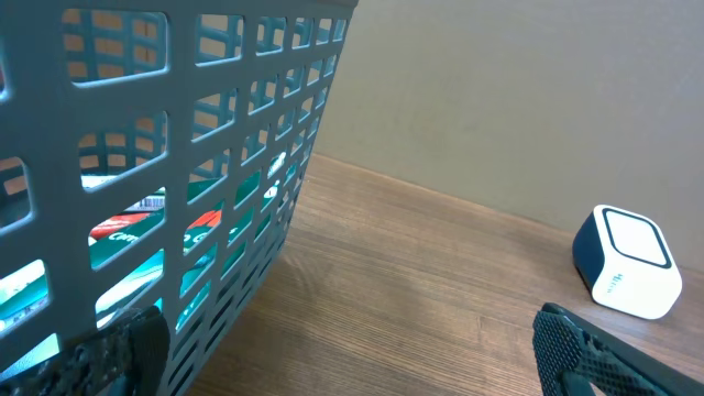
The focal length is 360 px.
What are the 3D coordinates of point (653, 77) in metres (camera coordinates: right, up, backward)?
(0.415, 0.167, -0.486)

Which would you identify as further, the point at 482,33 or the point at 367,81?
the point at 367,81

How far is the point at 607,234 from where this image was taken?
45.5 cm

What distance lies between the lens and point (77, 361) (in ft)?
0.213

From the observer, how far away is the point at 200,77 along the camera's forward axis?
0.345 ft

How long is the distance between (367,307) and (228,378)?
0.144 m

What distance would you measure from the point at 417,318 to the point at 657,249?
338mm

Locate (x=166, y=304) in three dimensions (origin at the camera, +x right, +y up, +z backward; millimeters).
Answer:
(-71, -40, -136)

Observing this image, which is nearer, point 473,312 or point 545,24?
point 473,312

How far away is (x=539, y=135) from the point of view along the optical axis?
55.6 centimetres

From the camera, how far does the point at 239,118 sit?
0.455ft

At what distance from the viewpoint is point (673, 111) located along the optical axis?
1.634 feet

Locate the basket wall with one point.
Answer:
[220,131]

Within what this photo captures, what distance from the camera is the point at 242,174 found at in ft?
0.542

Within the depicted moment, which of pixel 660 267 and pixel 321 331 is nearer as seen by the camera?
pixel 321 331

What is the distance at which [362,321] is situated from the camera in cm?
33.6

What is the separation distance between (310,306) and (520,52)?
457mm

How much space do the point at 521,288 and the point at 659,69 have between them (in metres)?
0.357
